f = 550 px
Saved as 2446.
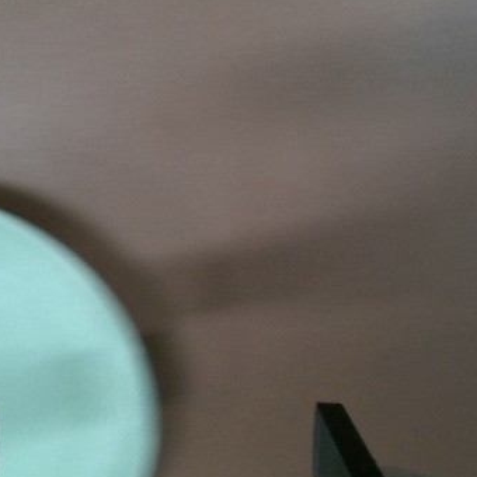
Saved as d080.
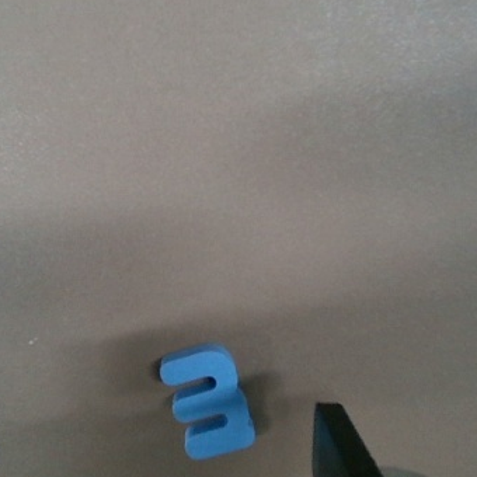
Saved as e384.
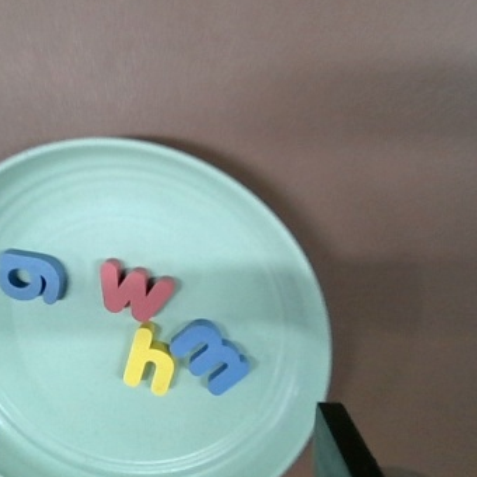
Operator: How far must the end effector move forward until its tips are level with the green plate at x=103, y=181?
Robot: The green plate at x=103, y=181 lies ahead of the gripper tips, along the gripper axis, by 3.8 inches.
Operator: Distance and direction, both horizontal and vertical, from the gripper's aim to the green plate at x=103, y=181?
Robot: Before approaching the green plate at x=103, y=181, the arm must first move 1.2 inches to the left and 2.9 inches up.
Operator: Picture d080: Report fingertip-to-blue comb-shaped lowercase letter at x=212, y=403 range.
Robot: From the fingertips, the distance to the blue comb-shaped lowercase letter at x=212, y=403 comes to 0.9 inches.
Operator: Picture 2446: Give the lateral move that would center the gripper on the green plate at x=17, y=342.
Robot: Centering the tool tip on the green plate at x=17, y=342 calls for a sideways translation of 2.7 inches to the left.
